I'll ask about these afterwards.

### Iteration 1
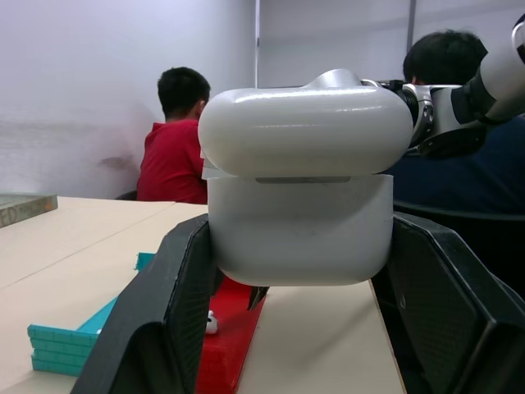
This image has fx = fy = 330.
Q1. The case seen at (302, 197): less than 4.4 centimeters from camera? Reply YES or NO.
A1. NO


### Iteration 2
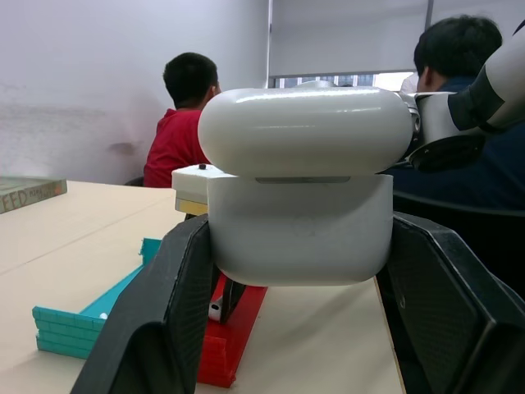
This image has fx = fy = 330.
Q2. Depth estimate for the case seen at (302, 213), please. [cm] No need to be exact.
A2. 8

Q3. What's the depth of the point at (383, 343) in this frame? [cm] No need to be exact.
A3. 26

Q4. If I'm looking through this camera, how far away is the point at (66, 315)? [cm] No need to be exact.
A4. 23

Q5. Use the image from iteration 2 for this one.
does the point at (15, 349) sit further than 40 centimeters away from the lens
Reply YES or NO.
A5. NO

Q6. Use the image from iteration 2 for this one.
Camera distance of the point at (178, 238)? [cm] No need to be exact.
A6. 8

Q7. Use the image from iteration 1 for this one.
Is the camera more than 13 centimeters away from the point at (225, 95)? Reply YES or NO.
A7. NO

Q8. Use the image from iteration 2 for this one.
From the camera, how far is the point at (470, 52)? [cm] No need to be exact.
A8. 78

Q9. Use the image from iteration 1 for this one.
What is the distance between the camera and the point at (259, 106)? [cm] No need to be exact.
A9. 7

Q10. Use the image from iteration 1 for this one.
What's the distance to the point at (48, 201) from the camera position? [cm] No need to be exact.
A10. 75

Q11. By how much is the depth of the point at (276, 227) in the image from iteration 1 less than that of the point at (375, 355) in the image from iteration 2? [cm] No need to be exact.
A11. 16

